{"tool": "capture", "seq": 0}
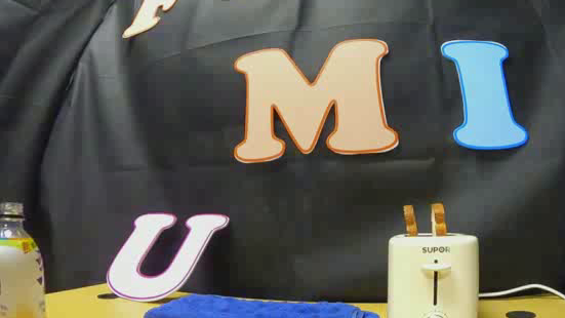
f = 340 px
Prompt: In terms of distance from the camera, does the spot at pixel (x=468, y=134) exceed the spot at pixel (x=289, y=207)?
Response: no

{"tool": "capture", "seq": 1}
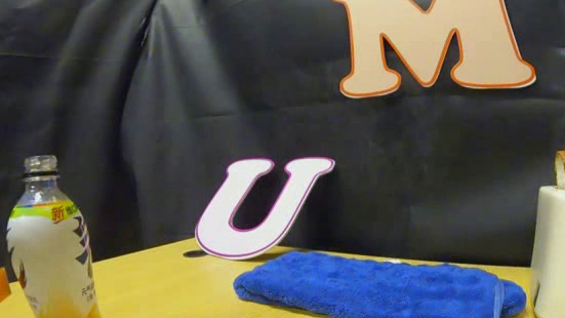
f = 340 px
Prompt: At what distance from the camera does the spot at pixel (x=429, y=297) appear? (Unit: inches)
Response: 13.0 in

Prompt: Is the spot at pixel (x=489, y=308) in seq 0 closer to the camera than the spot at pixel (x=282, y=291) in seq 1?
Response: no

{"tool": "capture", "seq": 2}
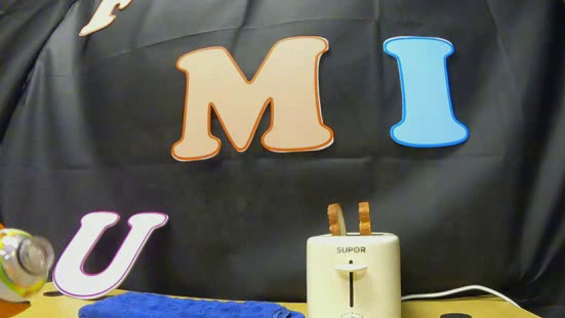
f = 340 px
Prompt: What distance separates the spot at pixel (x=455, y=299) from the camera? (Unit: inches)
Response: 23.0 in

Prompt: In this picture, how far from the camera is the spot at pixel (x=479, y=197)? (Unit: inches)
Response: 24.1 in

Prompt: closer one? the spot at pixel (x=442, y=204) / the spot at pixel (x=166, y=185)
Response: the spot at pixel (x=442, y=204)

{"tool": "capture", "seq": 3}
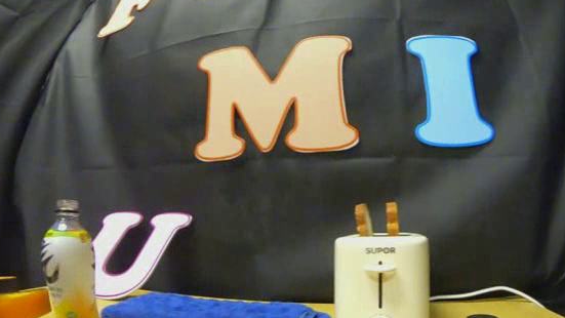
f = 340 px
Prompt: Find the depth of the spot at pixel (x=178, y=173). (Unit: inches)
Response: 34.6 in

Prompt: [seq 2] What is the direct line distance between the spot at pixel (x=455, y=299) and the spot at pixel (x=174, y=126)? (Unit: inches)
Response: 33.8 in

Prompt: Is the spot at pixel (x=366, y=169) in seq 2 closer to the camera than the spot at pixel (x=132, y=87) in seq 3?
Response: yes

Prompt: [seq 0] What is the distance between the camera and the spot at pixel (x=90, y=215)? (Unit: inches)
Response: 38.8 in

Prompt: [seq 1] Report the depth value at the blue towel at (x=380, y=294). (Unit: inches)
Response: 14.2 in

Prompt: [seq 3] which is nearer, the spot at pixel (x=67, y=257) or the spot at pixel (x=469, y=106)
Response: the spot at pixel (x=67, y=257)

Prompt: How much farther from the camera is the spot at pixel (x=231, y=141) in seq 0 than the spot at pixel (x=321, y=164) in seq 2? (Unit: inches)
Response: 5.9 in

